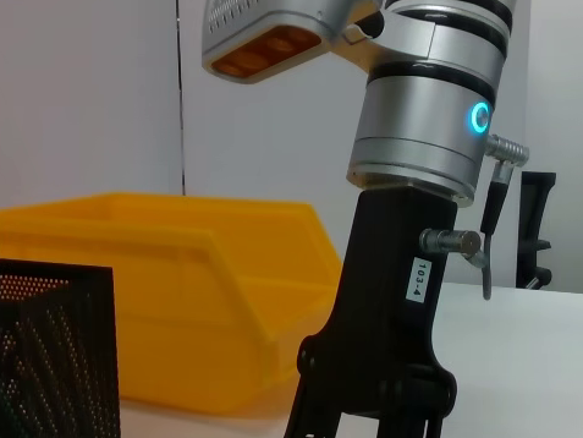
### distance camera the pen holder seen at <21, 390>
Roughly 33.8 cm

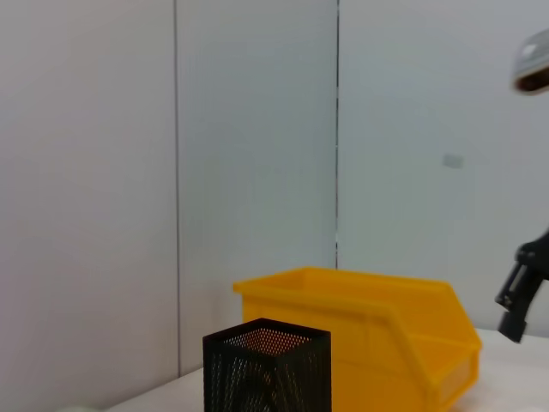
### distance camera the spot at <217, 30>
Roughly 67.2 cm

